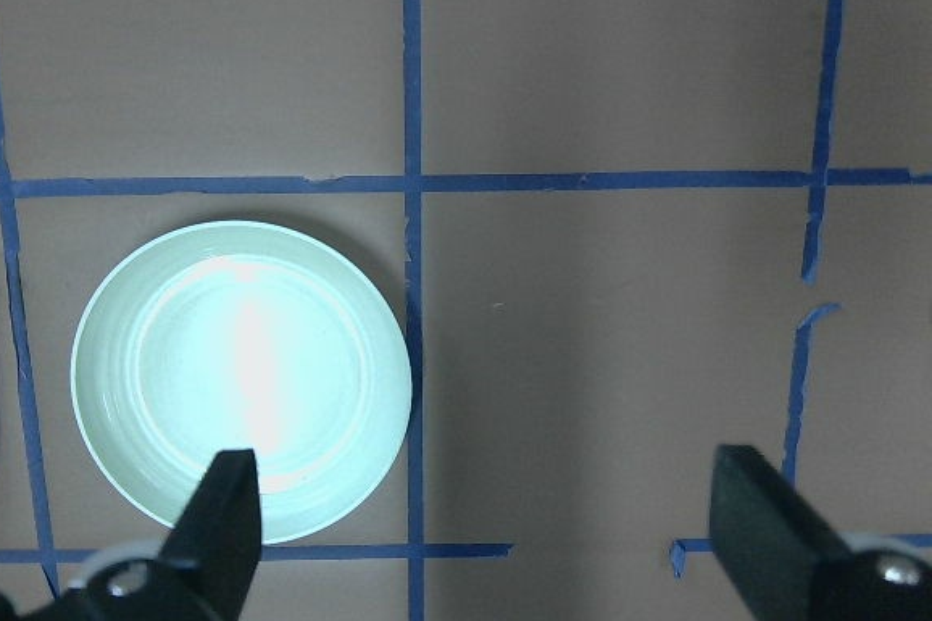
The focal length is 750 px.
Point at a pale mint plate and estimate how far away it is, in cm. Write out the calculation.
Position in the image: (239, 378)
Edge pixels: (73, 348), (409, 410)
Size in pixels = √((409 − 73)² + (410 − 348)²) = 342 px
True size ≈ 19.8 cm
Distance from the camera = focal length × true size / size in pixels = 750 × 19.8 / 342 = 43.4 cm
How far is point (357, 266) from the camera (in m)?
0.451
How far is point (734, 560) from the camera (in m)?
0.135
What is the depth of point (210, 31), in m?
0.424
